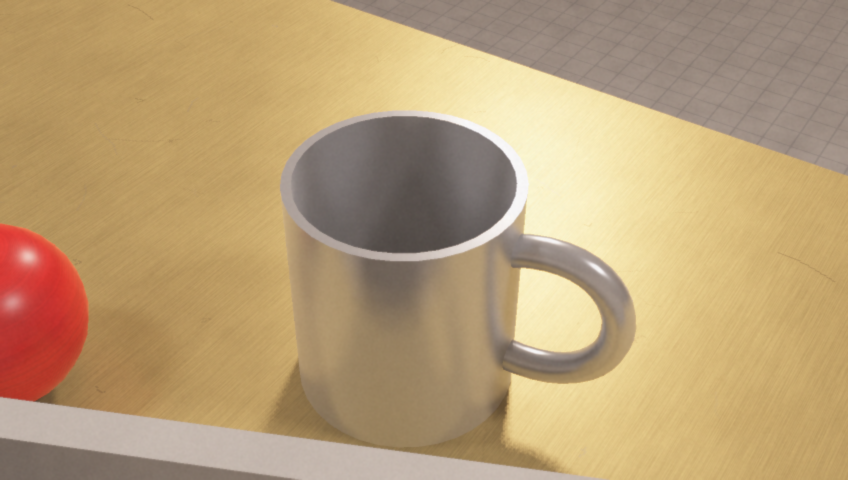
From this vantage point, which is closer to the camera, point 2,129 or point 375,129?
point 375,129

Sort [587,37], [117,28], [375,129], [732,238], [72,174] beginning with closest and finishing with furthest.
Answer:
[375,129]
[732,238]
[72,174]
[117,28]
[587,37]

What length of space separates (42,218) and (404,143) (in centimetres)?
16.2

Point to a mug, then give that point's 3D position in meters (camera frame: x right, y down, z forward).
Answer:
(431, 310), at (0.002, 0.019, 0.281)

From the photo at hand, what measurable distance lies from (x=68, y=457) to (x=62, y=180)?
217mm

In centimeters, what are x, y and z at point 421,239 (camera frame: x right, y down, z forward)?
(-0.1, 0.0, 35.1)

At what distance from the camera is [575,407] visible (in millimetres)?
330

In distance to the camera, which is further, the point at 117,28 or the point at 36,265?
the point at 117,28

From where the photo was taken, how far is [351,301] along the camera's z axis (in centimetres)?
28.1

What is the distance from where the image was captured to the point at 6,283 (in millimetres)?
298

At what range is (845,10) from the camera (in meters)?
2.11

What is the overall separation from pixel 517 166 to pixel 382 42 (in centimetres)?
22.4

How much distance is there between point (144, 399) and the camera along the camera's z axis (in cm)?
33.2

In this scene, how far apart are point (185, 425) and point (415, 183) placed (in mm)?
133

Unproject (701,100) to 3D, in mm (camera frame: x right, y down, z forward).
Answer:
(498, -250, 1854)

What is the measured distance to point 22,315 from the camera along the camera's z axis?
29.8 centimetres

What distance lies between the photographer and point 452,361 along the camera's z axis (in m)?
0.30

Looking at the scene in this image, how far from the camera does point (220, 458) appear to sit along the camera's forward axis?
8.74 inches
